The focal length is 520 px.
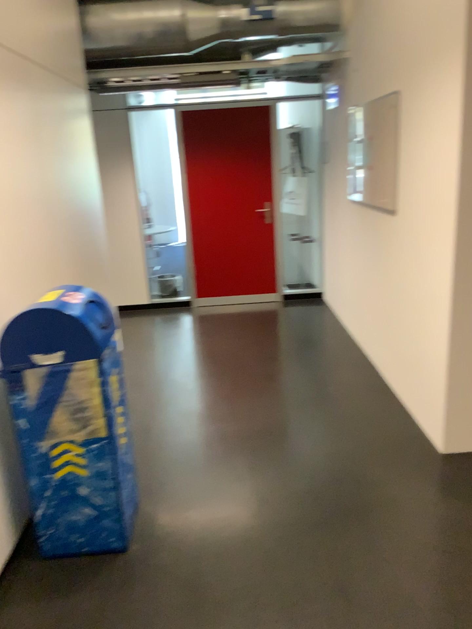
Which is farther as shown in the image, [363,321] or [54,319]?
[363,321]

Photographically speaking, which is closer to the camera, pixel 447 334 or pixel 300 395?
pixel 447 334

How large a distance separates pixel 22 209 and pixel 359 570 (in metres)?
2.11

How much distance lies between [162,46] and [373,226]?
2.22 m

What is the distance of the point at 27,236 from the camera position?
243 centimetres

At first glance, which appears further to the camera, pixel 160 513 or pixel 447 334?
pixel 447 334

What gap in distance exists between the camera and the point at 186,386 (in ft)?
12.5

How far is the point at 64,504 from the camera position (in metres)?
2.11

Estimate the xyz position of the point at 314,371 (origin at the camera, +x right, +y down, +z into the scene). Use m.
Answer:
(0.60, 0.48, 3.94)

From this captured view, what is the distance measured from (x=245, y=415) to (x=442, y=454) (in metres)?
1.18

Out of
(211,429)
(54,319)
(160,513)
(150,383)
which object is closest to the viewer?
(54,319)

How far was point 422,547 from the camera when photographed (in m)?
2.12

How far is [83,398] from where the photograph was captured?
2033 millimetres

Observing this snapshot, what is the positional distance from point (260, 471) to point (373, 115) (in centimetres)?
221

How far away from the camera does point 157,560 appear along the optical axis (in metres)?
2.14

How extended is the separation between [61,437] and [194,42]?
11.0 ft

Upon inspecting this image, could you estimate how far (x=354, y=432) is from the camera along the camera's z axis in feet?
9.94

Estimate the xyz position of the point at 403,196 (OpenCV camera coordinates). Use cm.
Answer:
(99, -65, 305)

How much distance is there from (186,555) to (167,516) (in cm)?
28

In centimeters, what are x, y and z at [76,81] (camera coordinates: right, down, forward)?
(-112, -159, 365)

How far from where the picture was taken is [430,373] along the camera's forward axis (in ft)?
9.20

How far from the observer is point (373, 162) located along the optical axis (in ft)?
10.5

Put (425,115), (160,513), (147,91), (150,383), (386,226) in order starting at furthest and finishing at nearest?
(147,91) > (150,383) > (386,226) > (425,115) > (160,513)
